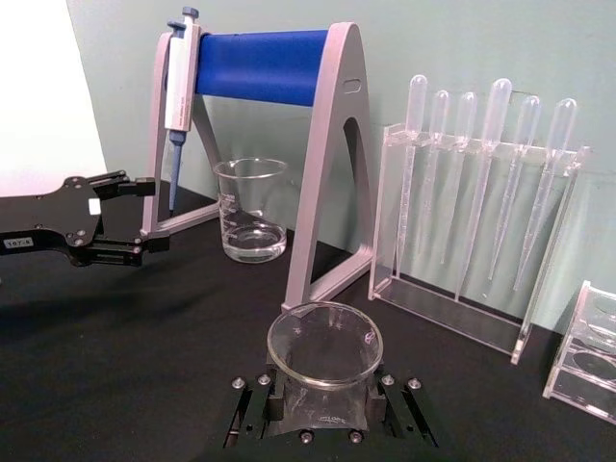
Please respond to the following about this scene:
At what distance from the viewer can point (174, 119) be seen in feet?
1.449

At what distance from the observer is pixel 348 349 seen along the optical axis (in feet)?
0.525

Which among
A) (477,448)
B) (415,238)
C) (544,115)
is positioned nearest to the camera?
(477,448)

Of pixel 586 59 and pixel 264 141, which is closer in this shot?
pixel 586 59

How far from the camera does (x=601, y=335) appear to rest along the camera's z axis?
32.0cm

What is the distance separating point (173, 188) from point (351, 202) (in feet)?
0.735

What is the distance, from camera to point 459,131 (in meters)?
0.321

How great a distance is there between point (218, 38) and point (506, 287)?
16.09 inches

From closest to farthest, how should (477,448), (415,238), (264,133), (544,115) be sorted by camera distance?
(477,448) < (544,115) < (415,238) < (264,133)

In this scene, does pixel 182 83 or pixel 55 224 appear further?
pixel 182 83

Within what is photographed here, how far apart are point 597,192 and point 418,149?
15.6cm

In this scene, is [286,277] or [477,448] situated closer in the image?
[477,448]

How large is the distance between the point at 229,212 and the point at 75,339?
20.6 centimetres

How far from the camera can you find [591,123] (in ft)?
0.982

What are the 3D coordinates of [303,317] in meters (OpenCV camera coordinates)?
(-0.001, 0.037, 0.161)

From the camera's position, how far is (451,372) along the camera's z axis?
320 millimetres

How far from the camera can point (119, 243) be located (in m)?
0.301

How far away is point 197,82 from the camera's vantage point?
448mm

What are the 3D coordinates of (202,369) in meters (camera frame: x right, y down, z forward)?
(-0.088, 0.117, 0.321)

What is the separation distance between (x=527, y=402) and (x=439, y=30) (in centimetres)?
33.1

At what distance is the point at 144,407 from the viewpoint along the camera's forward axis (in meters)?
0.286

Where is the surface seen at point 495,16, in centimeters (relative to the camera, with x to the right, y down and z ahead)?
(16.1, -18.2, 31.8)

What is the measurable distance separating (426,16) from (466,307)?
0.948ft
